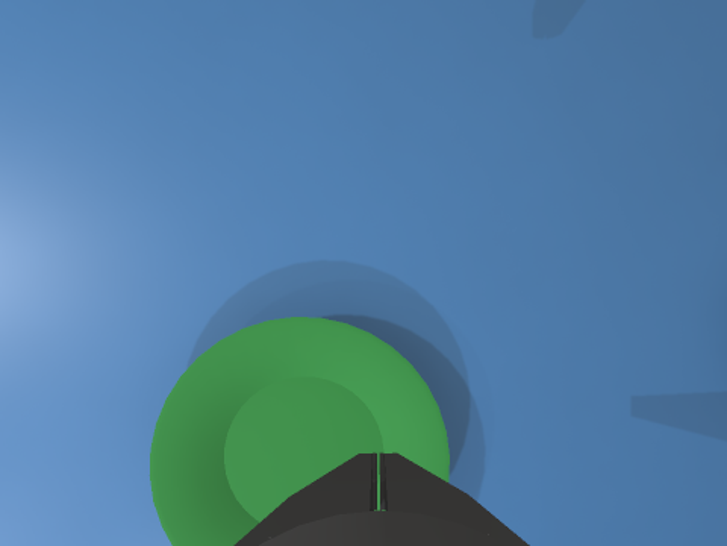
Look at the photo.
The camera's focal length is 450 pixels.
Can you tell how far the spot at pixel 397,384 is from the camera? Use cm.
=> 23.6 cm, roughly.
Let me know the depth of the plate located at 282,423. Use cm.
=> I'd estimate 24.5 cm.
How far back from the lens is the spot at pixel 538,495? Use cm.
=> Looks like 25.1 cm.
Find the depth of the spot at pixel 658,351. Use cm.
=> It's roughly 25.1 cm from the lens.
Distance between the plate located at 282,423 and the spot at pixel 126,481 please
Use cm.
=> It's about 9.1 cm.
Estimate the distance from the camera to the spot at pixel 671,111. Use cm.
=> 24.9 cm.
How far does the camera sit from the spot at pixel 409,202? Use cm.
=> 24.8 cm, roughly.
